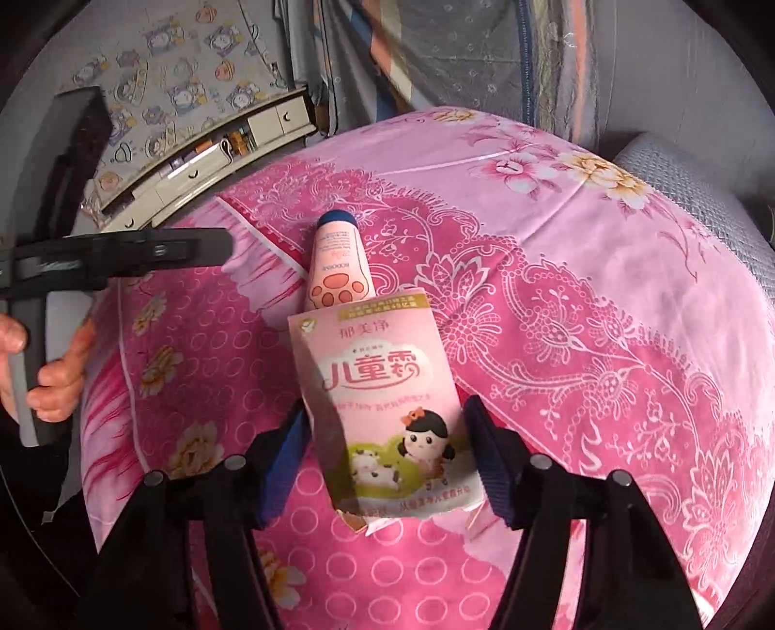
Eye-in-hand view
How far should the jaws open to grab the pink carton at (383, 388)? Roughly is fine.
The pink carton at (383, 388): about 6 cm.
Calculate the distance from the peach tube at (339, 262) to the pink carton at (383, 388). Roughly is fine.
Roughly 11 cm in a straight line.
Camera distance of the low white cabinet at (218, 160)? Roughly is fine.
Roughly 164 cm from the viewpoint.
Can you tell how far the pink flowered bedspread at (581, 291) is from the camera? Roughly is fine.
That's 17 cm.
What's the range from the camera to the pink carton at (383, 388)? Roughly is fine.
It's about 11 cm away.
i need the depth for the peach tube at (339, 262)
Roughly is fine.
Roughly 19 cm from the viewpoint.
